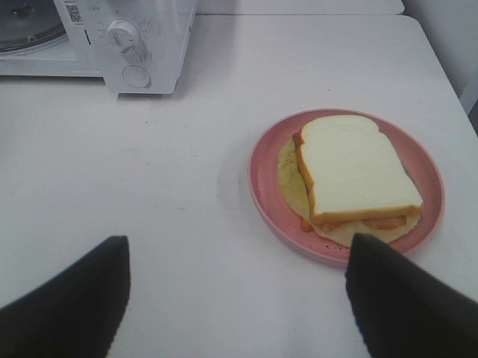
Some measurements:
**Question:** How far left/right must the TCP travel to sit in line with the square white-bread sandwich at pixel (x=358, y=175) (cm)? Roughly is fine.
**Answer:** 13 cm right.

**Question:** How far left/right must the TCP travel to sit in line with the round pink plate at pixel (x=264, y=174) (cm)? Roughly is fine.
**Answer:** 4 cm right.

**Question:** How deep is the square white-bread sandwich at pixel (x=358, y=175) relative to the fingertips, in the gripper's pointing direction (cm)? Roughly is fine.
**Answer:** 25 cm.

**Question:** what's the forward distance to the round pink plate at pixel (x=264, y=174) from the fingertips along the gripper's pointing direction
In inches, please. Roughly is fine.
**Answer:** 12 in.

